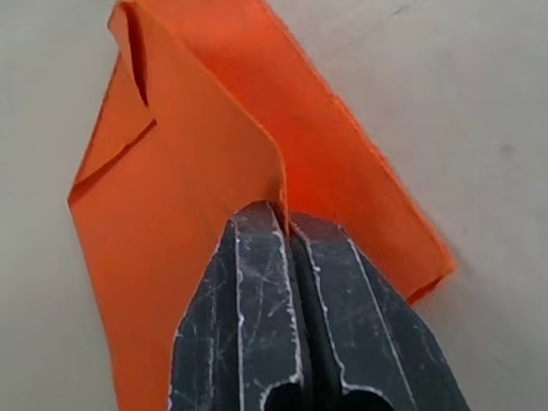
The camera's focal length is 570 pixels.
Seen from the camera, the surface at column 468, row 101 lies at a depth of 0.10m.
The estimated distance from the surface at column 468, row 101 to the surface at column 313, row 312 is 0.06m.
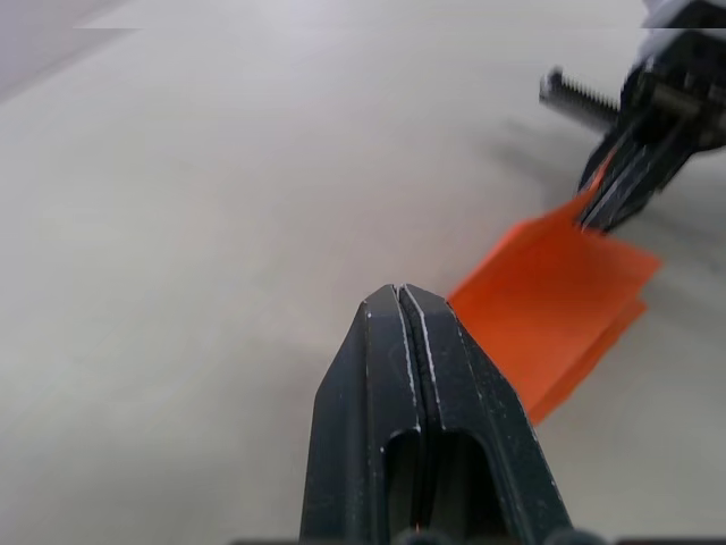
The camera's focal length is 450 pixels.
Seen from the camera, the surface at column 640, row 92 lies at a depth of 0.19m.
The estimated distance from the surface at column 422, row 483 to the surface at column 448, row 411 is 0.01m.
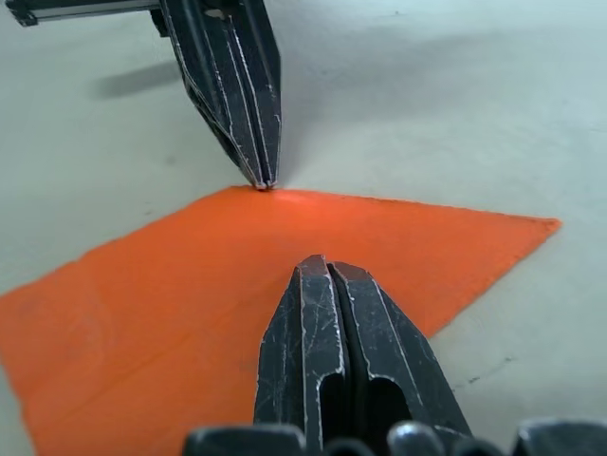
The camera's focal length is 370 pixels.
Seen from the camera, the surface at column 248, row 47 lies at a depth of 0.11m.
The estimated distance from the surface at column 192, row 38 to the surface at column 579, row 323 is 0.13m.
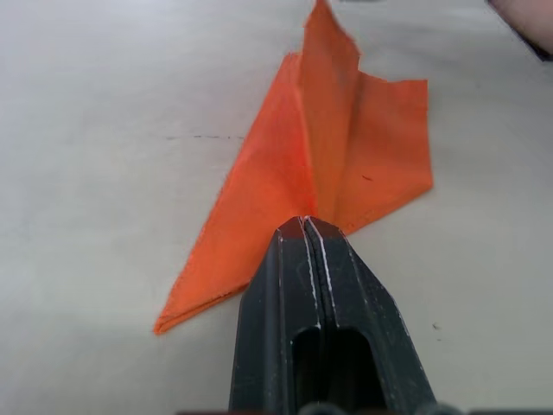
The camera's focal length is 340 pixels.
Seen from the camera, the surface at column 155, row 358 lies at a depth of 0.09m.
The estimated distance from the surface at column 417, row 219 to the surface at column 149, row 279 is 0.09m.
